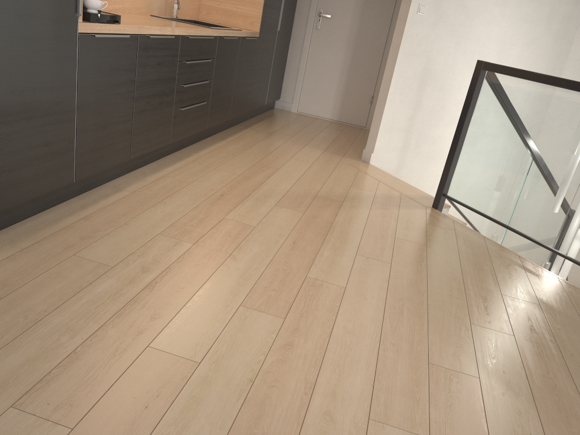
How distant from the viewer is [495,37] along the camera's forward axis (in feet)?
14.6

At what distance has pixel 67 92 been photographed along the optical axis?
2.22 meters

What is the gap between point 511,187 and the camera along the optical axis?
301cm

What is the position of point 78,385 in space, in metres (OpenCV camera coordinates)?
(-0.59, 0.47, 1.40)

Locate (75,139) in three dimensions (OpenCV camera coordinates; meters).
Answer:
(-1.01, -0.37, 2.36)

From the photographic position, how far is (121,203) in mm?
2595

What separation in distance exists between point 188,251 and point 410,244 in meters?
1.25

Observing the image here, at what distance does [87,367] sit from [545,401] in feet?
4.90

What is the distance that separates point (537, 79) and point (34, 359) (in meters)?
2.79

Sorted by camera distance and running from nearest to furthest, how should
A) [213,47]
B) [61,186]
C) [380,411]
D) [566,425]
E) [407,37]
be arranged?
[380,411]
[566,425]
[61,186]
[213,47]
[407,37]

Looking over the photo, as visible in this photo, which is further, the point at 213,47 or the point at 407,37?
the point at 407,37

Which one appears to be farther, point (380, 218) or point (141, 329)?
point (380, 218)

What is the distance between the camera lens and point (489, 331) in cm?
208

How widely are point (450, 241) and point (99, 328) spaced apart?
2064mm

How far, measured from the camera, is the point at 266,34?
4.77m

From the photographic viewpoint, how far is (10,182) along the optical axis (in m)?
2.02

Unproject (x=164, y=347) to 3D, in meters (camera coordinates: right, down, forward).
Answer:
(-0.40, 0.42, 1.61)

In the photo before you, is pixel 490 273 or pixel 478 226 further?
pixel 478 226

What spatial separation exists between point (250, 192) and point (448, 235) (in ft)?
4.04

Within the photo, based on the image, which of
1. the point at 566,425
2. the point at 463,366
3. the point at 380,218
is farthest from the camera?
the point at 380,218

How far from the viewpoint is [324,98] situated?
229 inches

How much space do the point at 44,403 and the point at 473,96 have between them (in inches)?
114

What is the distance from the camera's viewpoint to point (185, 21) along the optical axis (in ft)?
13.5
